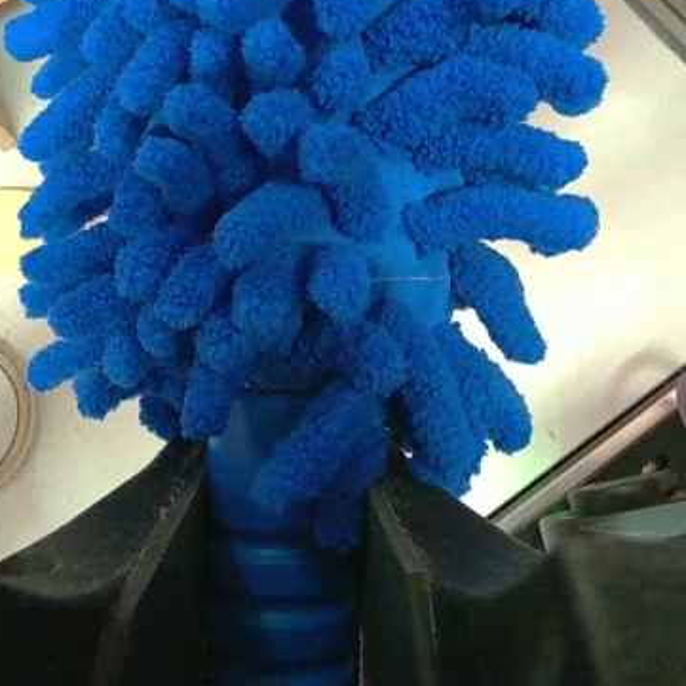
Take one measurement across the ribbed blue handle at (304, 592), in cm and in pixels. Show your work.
True size ≈ 2.1 cm
Edges: (212, 592), (357, 593)
Size in the image = √((357 - 212)² + (593 - 592)²) = 145 px
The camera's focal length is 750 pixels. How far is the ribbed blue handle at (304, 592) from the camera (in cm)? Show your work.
Distance from the camera = focal length × true size / size in the image = 750 × 2.1 / 145 = 10.9 cm
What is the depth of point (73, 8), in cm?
10.9
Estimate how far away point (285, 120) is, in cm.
9.8
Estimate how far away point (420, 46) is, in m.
0.100
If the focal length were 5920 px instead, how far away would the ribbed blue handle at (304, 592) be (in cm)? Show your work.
Distance from the camera = focal length × true size / size in the image = 5920 × 2.1 / 145 = 85.7 cm
